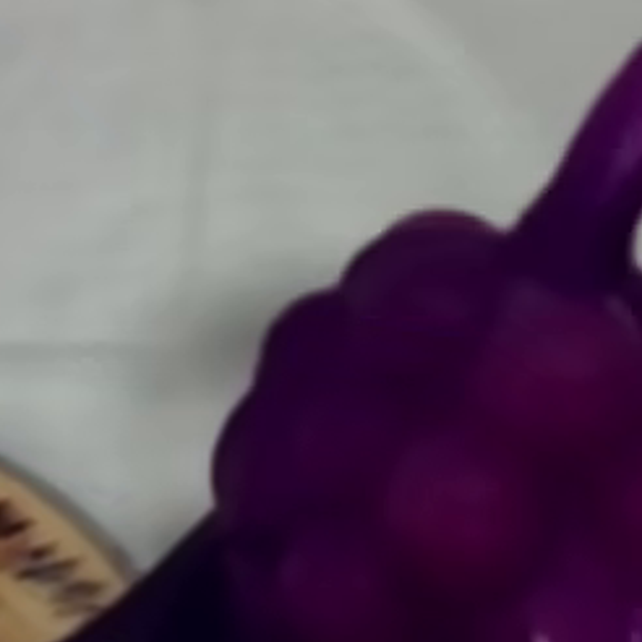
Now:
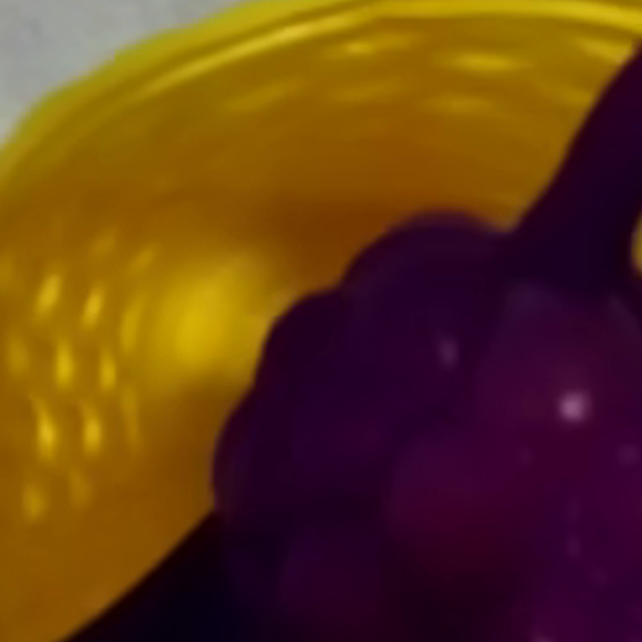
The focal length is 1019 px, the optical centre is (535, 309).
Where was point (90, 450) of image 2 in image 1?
out of view
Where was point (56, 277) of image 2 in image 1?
out of view
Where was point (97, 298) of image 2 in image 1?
out of view
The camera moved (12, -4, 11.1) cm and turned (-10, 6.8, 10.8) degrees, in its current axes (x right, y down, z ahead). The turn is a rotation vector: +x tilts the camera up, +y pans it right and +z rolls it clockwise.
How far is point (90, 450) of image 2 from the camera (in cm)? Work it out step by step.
Same point in image 1: out of view, so can't triangulate
Depth by eye ~ 21.1 cm
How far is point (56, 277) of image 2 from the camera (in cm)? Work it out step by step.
Same point in image 1: out of view, so can't triangulate
Depth by eye ~ 19.1 cm
